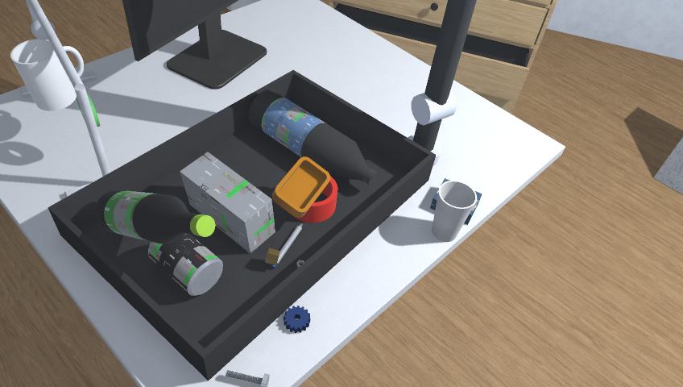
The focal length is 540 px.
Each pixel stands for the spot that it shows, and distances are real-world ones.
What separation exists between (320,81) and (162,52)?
1.362 ft

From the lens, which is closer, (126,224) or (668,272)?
(126,224)

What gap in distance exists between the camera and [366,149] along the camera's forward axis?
3.952ft

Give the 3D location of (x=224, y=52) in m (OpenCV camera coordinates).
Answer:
(-0.301, -0.360, 1.397)

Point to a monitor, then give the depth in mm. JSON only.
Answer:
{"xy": [198, 58], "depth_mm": 1370}

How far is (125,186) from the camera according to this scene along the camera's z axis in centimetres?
102.5

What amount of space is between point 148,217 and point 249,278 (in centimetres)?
22.0

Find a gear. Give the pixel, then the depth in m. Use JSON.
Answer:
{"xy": [296, 323], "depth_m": 0.886}

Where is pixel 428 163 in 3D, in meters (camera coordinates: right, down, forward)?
(0.176, -0.061, 1.097)

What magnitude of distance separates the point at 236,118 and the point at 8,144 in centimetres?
46.5

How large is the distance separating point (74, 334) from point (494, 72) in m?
1.630

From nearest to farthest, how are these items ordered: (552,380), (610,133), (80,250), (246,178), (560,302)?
(80,250) → (246,178) → (552,380) → (560,302) → (610,133)

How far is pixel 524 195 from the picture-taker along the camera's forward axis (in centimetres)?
217.5

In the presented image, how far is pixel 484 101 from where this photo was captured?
1.374 meters

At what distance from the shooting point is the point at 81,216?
3.216 feet

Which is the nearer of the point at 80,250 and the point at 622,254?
the point at 80,250

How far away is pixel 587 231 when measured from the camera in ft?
6.798

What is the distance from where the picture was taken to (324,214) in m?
1.039

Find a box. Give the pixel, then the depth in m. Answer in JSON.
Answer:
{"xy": [229, 201], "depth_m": 0.934}

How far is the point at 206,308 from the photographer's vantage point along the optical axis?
90.1cm

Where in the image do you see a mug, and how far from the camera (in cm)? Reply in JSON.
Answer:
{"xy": [45, 73], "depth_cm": 99.1}
